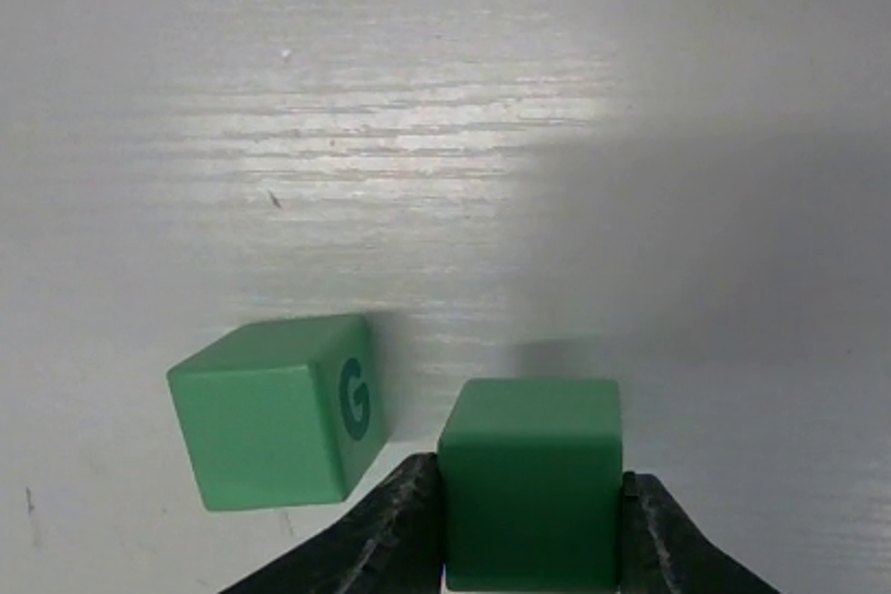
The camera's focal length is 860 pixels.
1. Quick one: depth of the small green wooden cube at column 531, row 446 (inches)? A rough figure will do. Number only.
6
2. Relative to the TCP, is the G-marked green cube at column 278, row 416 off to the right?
nope
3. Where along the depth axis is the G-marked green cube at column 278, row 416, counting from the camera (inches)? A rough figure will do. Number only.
6
